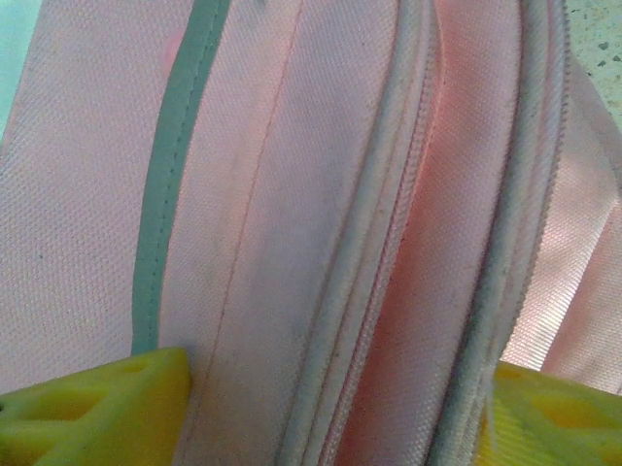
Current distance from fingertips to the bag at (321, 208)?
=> 0.040 m
